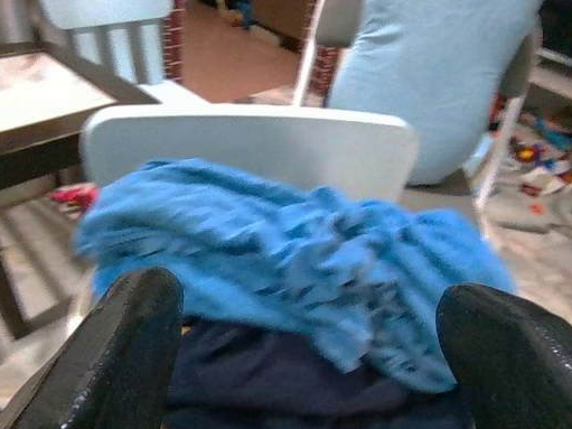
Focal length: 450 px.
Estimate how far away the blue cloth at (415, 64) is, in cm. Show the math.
Physical span ≈ 28.7 cm
Endpoints: (356, 37), (492, 100)
Span in the image = √((492 - 356)² + (100 - 37)²) = 150 px
Depth = focal length × physical span / span in the image = 450 × 28.7 / 150 = 86.1 cm
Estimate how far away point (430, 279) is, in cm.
32.4
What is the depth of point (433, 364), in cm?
32.4
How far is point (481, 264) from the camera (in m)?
0.349
